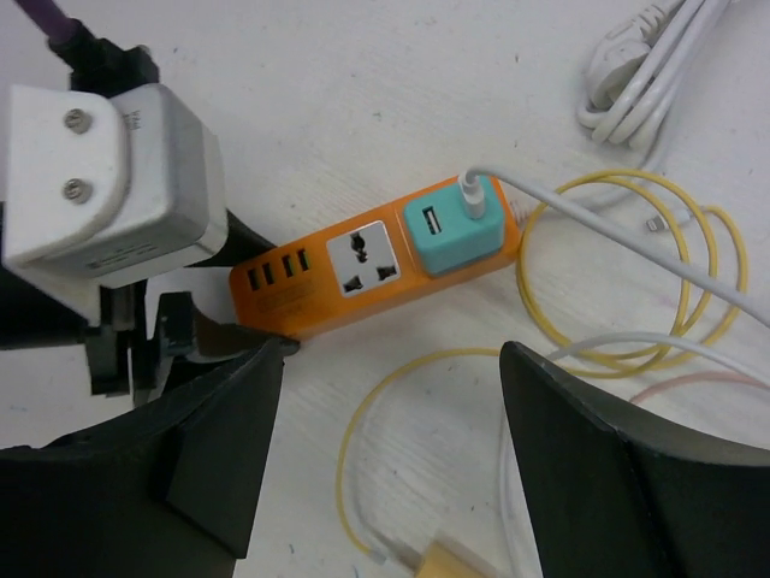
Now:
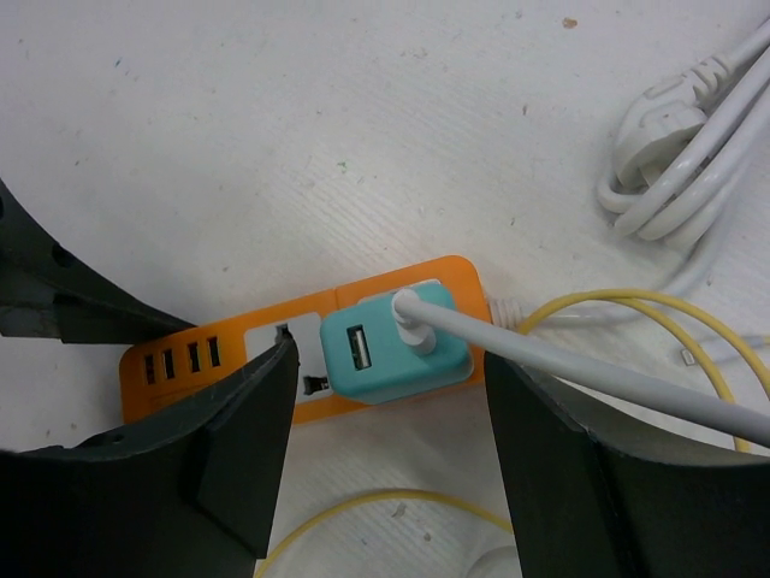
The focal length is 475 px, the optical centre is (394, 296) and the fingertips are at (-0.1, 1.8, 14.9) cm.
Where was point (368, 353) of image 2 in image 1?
[438, 224]
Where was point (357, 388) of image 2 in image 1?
[434, 247]
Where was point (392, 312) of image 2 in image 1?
[459, 182]
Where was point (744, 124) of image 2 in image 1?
[676, 51]
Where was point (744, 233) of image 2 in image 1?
[685, 134]
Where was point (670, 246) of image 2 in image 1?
[633, 147]
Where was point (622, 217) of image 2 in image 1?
[596, 129]
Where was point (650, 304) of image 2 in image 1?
[635, 180]
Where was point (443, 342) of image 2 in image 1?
[489, 207]
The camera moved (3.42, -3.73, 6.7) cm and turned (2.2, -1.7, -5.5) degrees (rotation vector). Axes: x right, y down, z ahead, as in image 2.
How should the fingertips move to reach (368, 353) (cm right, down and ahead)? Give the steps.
Match in image 1: (438, 224)
Lens distortion: small
With the camera's turn undone = (438, 224) rotated by (-2.2, 1.7, 5.5) degrees = (458, 248)
Shift in y = 248 - 353 = -105 px
Pixels from centre = 248 - 296 = -48 px
Depth = (focal length * move down - pixels from centre * move ahead) / shift = (475 * (-3.73) - (-48) * 6.7) / (-105) = (-1771.75 - (-321.6)) / (-105) = -1450.15 / (-105) = 13.8 cm
Right of the camera = (x - centre x) * depth / focal length = (368 - 394) * 13.8 / 475 = -0.8 cm
Down from the camera = (y - centre y) * depth / focal length = (353 - 296) * 13.8 / 475 = 1.7 cm
From the fingertips = (right, down, depth) - fingertips = (-0.8, 1.7, 13.8) - (-0.1, 1.8, 14.9) = (-0.7, -0.1, -1.1) cm
Between the fingers? yes
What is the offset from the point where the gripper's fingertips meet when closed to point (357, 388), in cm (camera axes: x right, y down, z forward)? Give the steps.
Match in image 1: (434, 247)
Lens distortion: small
With the camera's turn undone = (434, 247) rotated by (-2.2, 1.7, 5.5) degrees = (452, 270)
Shift in y = 270 - 388 = -118 px
Pixels from centre = 270 - 296 = -26 px
Depth = (focal length * move down - pixels from centre * move ahead) / shift = (475 * (-3.73) - (-26) * 6.7) / (-118) = (-1771.75 - (-174.2)) / (-118) = -1597.55 / (-118) = 13.5 cm
Right of the camera = (x - centre x) * depth / focal length = (357 - 394) * 13.5 / 475 = -1.1 cm
Down from the camera = (y - centre y) * depth / focal length = (388 - 296) * 13.5 / 475 = 2.6 cm
From the fingertips = (right, down, depth) - fingertips = (-1.1, 2.6, 13.5) - (-0.1, 1.8, 14.9) = (-1.0, 0.8, -1.4) cm
Between the fingers? yes
